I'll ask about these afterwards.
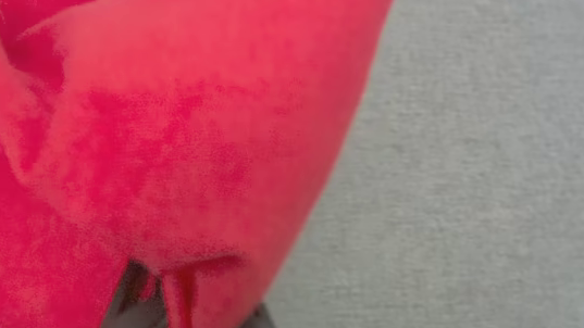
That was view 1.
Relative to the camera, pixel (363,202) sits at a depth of 20.4 cm.
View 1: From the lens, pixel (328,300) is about 19.2 cm away.
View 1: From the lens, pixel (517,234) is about 22.1 cm away.
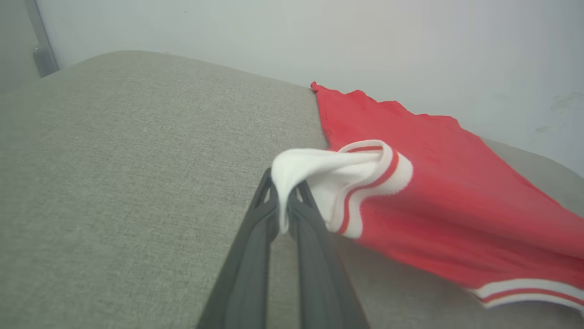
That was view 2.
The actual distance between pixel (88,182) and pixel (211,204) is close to 9.9 cm.
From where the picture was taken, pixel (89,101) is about 25.1 cm away.
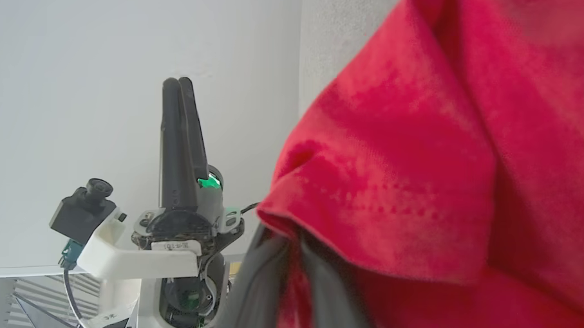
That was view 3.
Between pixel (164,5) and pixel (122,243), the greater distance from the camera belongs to pixel (164,5).
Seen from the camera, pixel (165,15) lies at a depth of 57.4 cm.
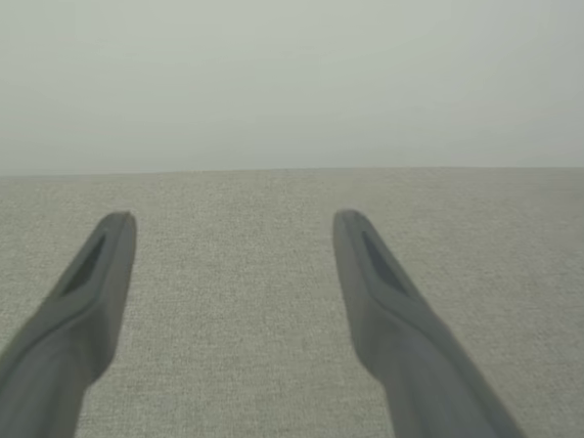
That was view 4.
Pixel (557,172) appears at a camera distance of 52.6 cm.
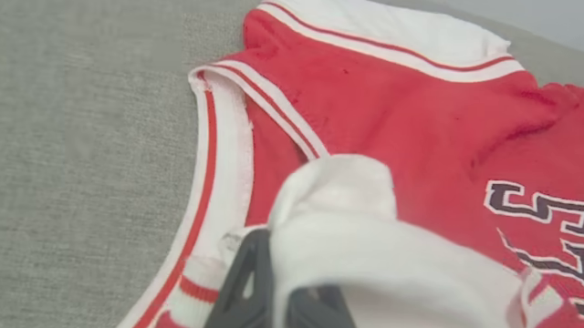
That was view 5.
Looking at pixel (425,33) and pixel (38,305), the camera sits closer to pixel (38,305).
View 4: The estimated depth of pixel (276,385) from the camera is 26.2 cm.
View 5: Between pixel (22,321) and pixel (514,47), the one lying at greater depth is pixel (514,47).
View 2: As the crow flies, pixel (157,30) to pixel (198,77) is 34.2 cm.
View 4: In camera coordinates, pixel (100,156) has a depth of 64.5 cm.
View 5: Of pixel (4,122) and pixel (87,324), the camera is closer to pixel (87,324).
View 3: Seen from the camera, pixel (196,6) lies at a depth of 58.2 cm.
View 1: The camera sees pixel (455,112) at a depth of 22.5 cm.
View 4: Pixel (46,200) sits 43.2 cm from the camera.
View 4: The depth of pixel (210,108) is 63.1 cm.
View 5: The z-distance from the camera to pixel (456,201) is 20.3 cm.
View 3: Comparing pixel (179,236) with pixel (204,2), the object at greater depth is pixel (204,2).
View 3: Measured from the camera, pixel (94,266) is 20.3 cm away.
